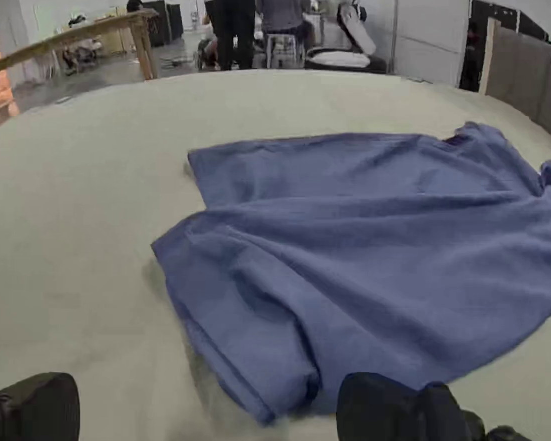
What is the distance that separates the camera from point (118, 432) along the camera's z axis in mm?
107

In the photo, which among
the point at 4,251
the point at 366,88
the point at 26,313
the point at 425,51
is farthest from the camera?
the point at 425,51

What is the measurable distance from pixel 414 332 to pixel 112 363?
7.47 inches

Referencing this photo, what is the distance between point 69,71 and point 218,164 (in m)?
6.826

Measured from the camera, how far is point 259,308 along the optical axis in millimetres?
161

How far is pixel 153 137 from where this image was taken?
0.405 metres

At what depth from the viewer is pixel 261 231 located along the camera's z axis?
7.88 inches

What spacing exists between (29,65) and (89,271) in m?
7.108

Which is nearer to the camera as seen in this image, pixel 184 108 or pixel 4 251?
pixel 4 251

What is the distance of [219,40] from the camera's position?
237.3 centimetres

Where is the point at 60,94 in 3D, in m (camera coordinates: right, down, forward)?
(-3.275, -2.149, 3.367)

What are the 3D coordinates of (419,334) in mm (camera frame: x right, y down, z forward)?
(95, 68, 159)

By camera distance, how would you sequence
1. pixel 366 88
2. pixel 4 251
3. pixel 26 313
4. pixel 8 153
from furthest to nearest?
pixel 366 88, pixel 8 153, pixel 4 251, pixel 26 313

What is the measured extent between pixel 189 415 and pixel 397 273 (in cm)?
16.1

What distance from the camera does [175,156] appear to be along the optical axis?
1.151ft

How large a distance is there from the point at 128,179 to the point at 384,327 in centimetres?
30.5

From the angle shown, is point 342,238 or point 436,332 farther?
point 342,238

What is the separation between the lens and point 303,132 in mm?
420

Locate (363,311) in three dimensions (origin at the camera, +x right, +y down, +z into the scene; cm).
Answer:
(5.7, 5.5, 17.0)

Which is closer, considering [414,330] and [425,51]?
[414,330]

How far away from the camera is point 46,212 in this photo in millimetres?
253

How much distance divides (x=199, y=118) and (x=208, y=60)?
3.066m

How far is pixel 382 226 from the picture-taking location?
215 mm
